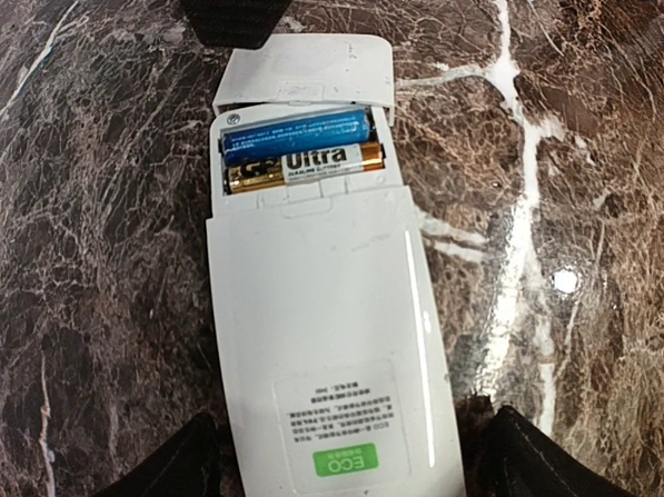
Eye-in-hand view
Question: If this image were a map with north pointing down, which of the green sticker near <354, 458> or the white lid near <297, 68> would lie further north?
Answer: the green sticker

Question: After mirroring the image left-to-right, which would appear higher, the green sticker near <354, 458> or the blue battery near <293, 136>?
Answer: the blue battery

